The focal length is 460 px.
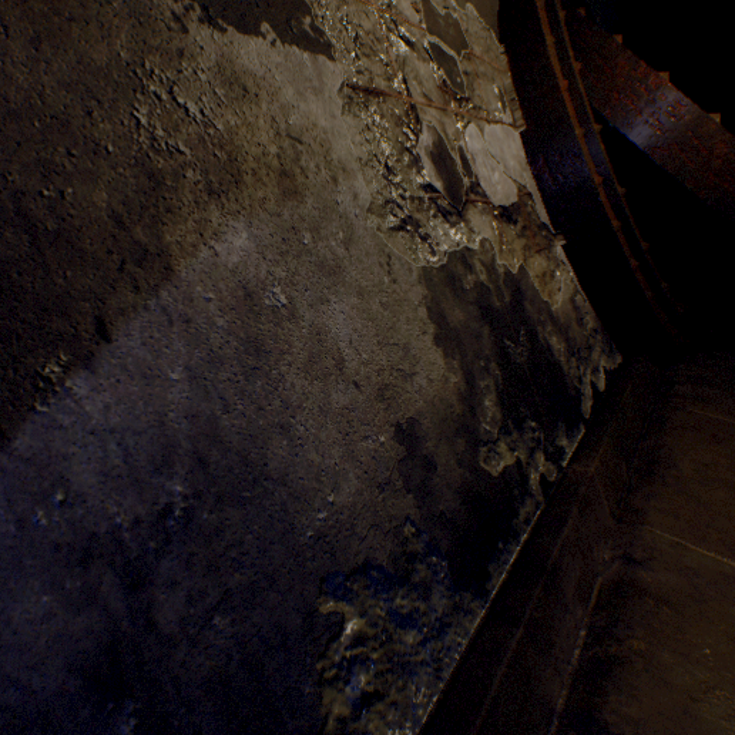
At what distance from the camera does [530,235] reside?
225cm

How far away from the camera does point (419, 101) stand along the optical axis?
162 cm

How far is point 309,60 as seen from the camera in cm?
117

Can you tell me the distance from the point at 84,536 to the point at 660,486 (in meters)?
2.12

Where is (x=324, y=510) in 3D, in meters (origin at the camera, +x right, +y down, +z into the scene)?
(-0.09, 0.28, 0.91)

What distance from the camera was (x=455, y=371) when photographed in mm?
1414

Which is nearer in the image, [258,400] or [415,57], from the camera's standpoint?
[258,400]

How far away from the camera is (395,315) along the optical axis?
124 centimetres

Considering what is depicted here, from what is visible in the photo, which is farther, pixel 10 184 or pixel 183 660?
pixel 183 660

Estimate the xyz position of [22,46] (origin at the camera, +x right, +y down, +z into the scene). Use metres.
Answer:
(-0.58, -0.54, 0.70)

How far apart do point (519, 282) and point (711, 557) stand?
117cm

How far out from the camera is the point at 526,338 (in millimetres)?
1908

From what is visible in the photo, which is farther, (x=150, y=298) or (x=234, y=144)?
(x=234, y=144)

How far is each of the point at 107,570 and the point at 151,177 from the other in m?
0.68

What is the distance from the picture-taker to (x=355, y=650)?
0.92m

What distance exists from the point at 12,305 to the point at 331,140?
0.85 m

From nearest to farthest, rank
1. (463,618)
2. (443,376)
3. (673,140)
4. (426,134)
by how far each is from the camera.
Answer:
(463,618), (443,376), (426,134), (673,140)

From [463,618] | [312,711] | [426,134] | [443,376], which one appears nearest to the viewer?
[312,711]

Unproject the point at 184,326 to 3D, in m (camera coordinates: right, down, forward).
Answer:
(-0.33, -0.07, 0.80)

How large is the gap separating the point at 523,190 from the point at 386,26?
109cm

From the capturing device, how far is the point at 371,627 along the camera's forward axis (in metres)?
0.94

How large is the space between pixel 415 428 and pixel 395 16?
1.47 metres

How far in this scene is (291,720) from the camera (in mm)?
841
